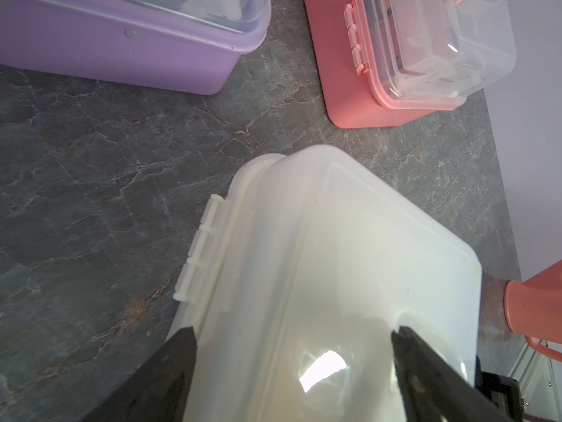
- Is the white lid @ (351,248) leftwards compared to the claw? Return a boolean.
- false
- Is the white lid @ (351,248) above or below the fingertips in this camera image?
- above
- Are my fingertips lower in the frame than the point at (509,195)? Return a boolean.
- true
